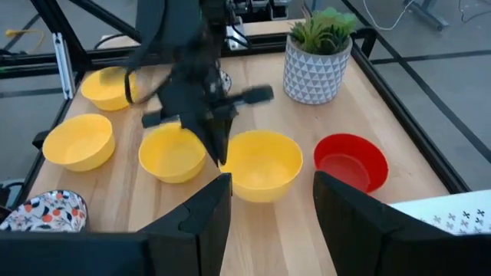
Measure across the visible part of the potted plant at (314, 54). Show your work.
Actual size ~ 12.2 cm
Edge pixels: (286, 50), (347, 60)
Apparent size = sqrt((347 - 286)**2 + (60 - 50)**2) = 62 px
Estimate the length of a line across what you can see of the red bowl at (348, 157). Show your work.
Actual size ~ 11.9 cm
Edge pixels: (317, 143), (386, 176)
Apparent size = sqrt((386 - 317)**2 + (176 - 143)**2) = 76 px
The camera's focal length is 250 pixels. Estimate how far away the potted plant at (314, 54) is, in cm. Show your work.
Distance from the camera = focal length * actual size / apparent size = 250 * 12.2 / 62 = 49.2 cm
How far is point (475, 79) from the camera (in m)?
1.918
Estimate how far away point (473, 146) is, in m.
1.508
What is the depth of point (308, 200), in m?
0.412
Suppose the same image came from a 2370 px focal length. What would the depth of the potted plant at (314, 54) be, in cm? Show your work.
Distance from the camera = focal length * actual size / apparent size = 2370 * 12.2 / 62 = 466.4 cm
